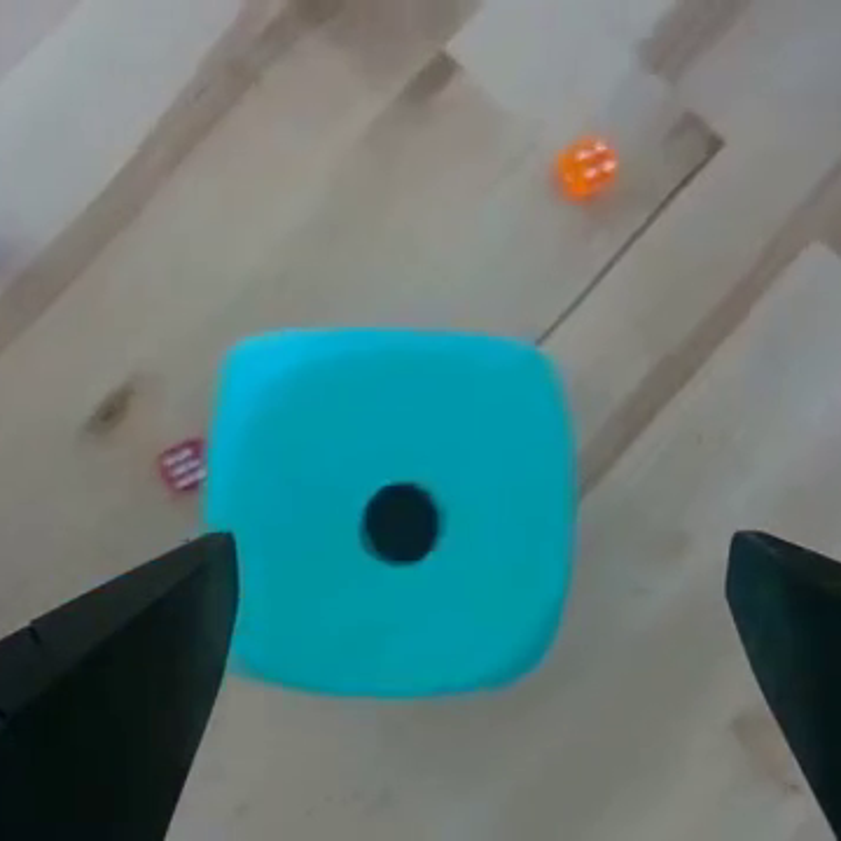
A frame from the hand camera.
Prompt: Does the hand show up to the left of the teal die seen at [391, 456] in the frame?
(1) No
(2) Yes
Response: 1

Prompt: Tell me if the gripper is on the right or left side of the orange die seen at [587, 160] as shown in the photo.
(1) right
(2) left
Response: 2

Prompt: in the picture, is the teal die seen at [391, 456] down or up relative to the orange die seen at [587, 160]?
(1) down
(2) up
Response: 1

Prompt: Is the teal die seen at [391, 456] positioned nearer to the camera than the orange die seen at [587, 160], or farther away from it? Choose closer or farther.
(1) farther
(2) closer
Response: 2

